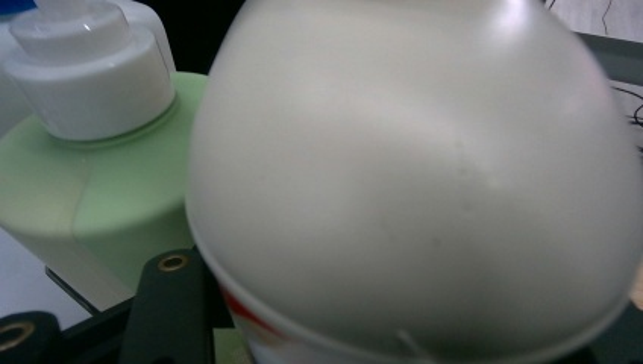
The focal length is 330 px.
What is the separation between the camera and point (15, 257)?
286 millimetres

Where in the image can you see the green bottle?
(106, 199)

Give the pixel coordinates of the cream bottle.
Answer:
(410,173)

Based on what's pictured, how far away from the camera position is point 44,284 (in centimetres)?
26.7

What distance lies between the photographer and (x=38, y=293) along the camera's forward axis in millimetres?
262
